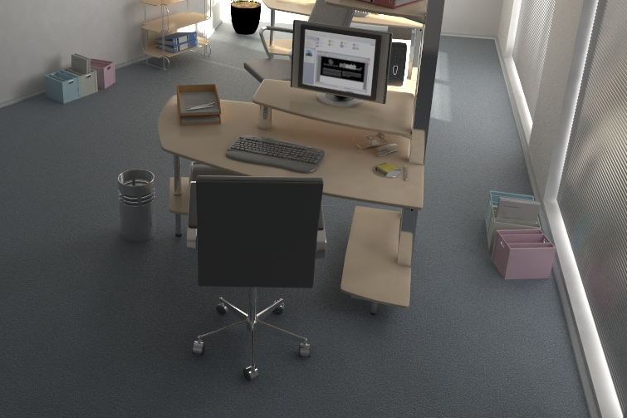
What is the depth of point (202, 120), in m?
4.157
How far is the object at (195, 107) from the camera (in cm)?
416.3
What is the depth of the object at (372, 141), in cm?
378.5
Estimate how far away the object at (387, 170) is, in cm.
352.9
